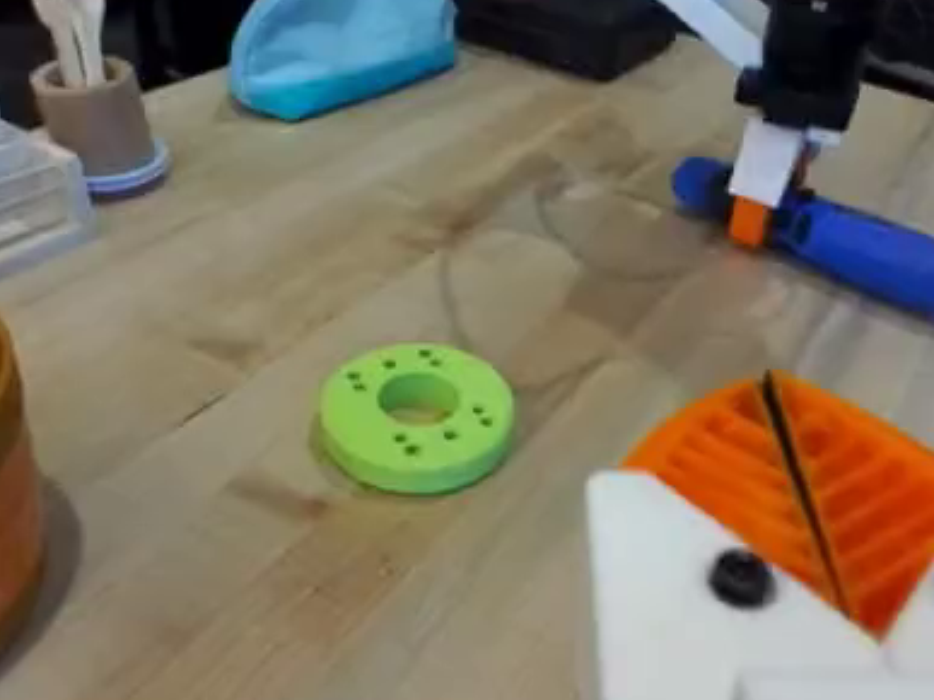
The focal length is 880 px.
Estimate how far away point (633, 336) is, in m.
0.496
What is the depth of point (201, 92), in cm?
70.3
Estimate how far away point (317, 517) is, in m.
0.369
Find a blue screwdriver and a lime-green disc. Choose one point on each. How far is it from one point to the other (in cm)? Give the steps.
Blue screwdriver: at (870, 252), depth ≈ 53.6 cm
Lime-green disc: at (418, 397), depth ≈ 42.4 cm
Offset across the image ≈ 27.3 cm
Depth offset = 53.6 - 42.4 = 11.2 cm
Total distance = sqrt(offset across the image^2 + depth offset^2) = sqrt(27.3^2 + 11.2^2) = 29.5 cm
